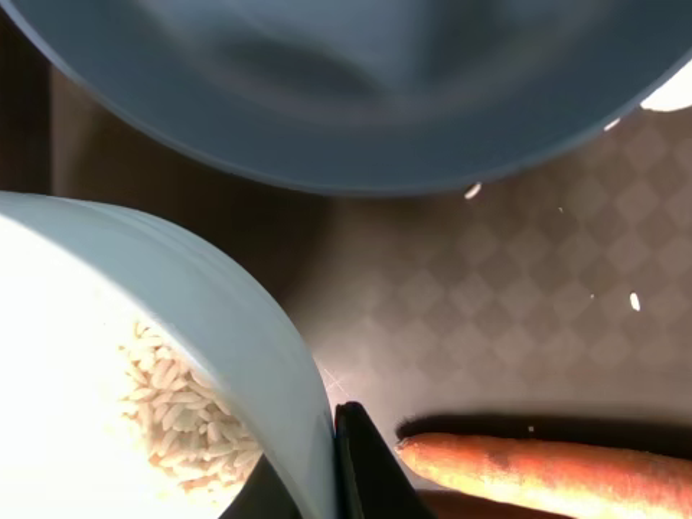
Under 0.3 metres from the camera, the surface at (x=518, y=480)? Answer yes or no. Yes.
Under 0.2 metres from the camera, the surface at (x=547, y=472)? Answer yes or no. Yes.
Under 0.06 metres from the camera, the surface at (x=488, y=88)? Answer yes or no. No.
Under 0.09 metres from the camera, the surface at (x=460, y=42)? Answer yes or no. No.
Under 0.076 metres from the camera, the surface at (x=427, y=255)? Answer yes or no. No.
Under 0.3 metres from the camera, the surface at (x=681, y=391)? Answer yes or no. Yes.
